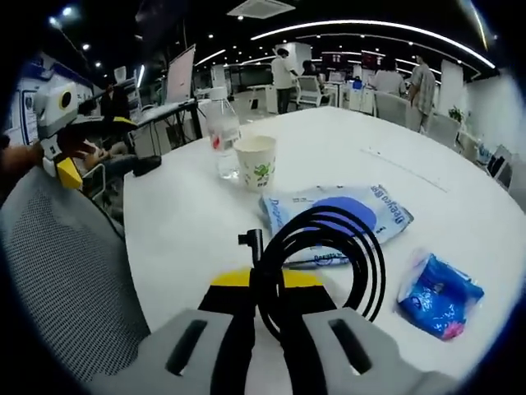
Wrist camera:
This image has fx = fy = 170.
The actual length of the paper cup at [256, 151] is close to 0.096 metres.
